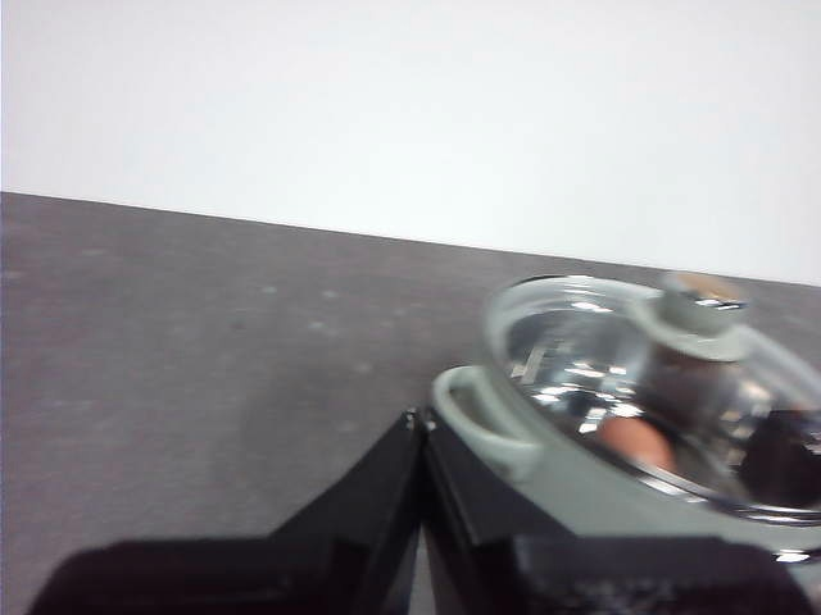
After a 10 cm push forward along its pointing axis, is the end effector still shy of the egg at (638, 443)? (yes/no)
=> yes
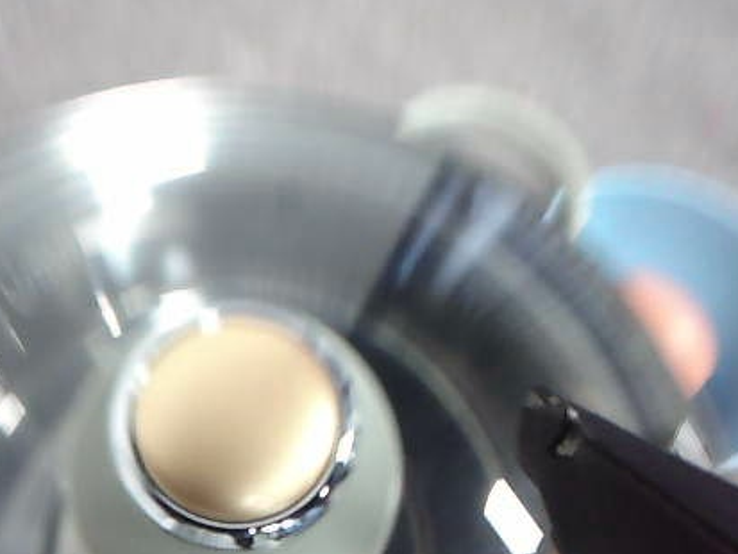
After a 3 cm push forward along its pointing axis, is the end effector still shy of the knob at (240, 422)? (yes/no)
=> no
